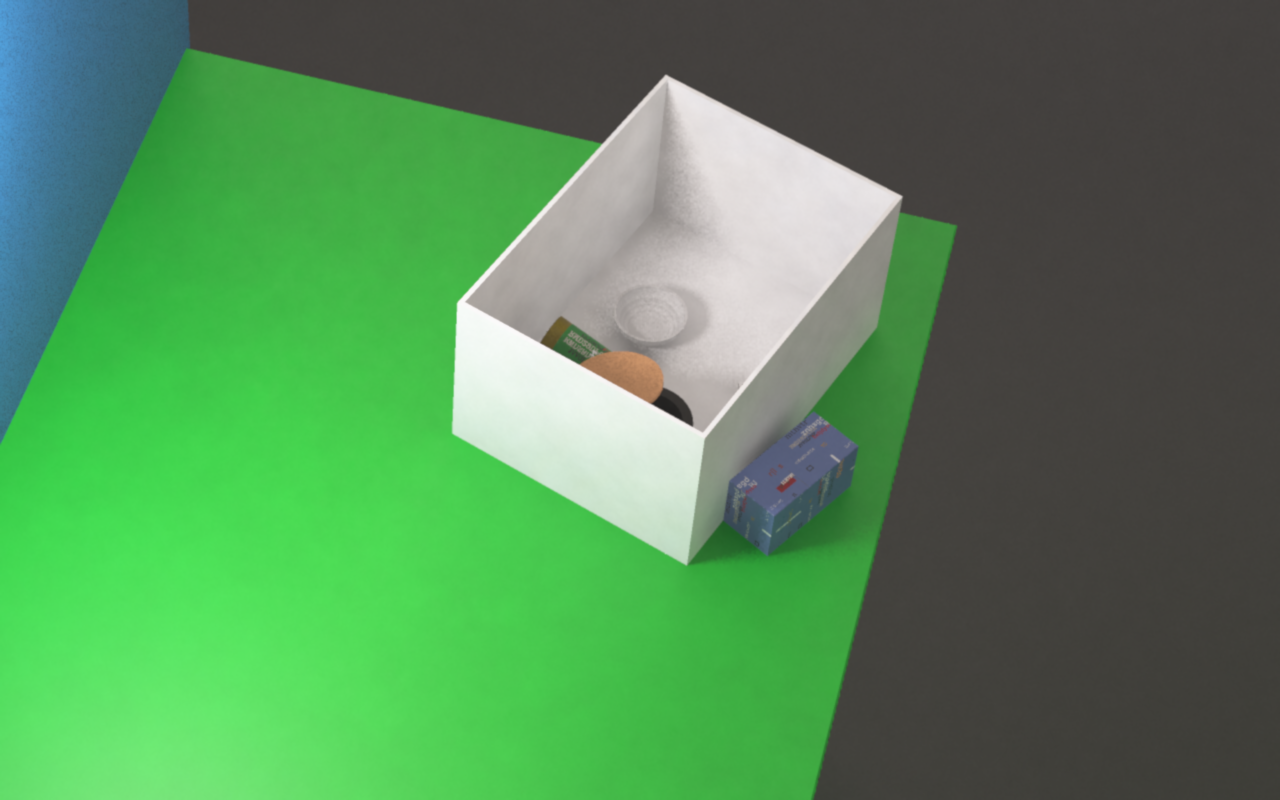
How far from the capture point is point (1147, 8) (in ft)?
16.469

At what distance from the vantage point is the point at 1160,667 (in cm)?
427.9

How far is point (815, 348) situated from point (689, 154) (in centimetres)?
30.1

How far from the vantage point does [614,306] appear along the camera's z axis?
12.080ft

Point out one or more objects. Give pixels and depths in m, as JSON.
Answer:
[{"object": "box", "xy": [790, 483], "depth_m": 3.497}]

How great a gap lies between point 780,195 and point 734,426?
0.359m

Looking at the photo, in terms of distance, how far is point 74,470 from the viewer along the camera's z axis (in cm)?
353.2

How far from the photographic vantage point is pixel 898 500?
441.5cm

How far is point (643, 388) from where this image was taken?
3.497 meters

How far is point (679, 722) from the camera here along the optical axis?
133.46 inches

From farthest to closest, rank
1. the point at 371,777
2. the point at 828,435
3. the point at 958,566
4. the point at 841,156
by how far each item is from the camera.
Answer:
the point at 841,156 → the point at 958,566 → the point at 828,435 → the point at 371,777

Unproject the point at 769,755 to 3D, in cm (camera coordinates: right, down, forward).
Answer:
(13.1, 35.9, 337.3)

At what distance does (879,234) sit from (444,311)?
50.2 centimetres

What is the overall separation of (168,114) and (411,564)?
2.275ft

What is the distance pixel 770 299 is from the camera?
3.742 meters

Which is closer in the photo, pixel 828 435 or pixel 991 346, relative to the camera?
pixel 828 435

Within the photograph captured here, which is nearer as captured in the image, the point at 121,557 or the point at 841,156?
the point at 121,557

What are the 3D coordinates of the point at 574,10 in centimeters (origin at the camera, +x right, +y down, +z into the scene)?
(-9.7, -57.6, 493.4)
